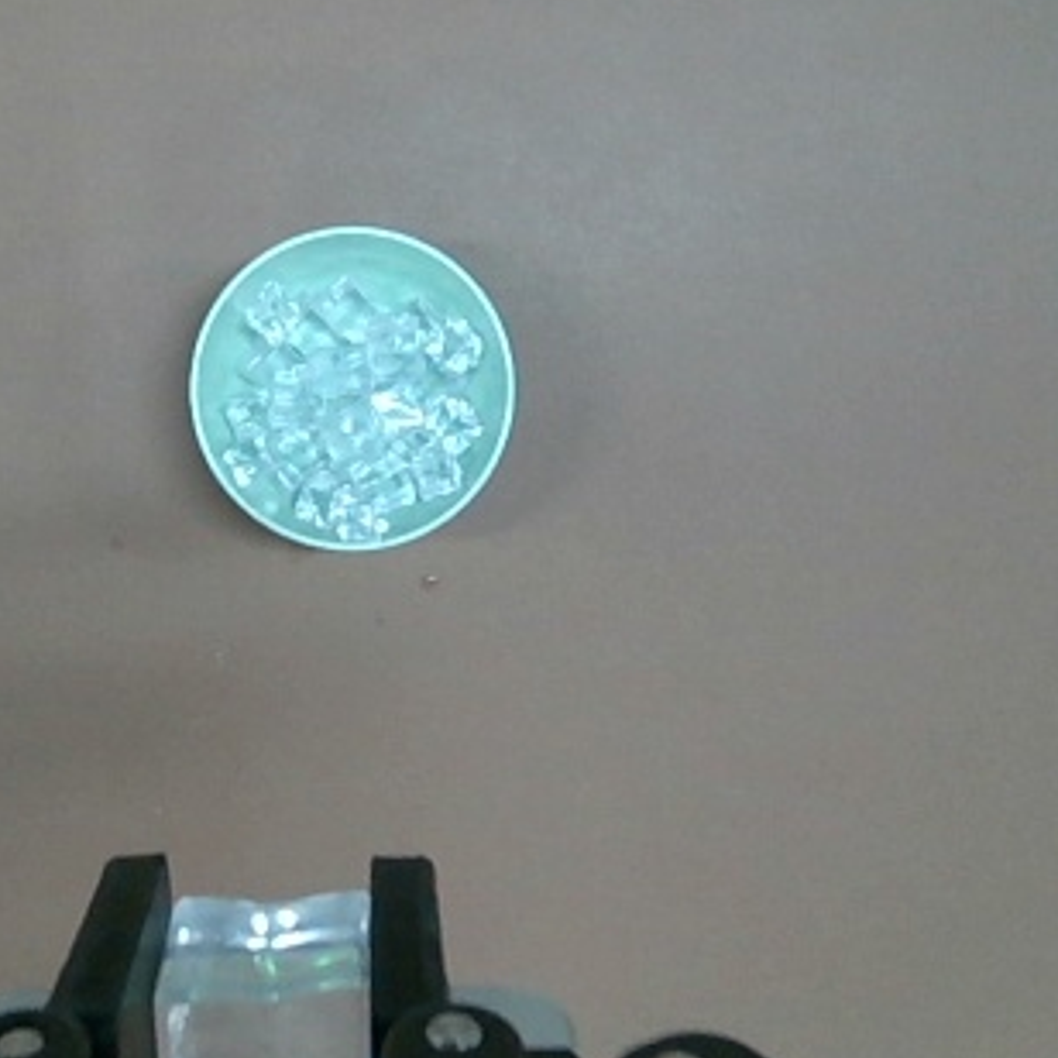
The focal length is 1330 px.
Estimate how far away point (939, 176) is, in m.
0.601
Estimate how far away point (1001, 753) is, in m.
0.625
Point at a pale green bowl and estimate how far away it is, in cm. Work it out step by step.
Location: (355, 389)
Edge pixels: (190, 389), (516, 389)
Apparent size = 516 - 190 = 326 px
True size ~ 13.7 cm
Depth = focal length * true size / apparent size = 1330 * 13.7 / 326 = 55.9 cm
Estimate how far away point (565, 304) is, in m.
0.602
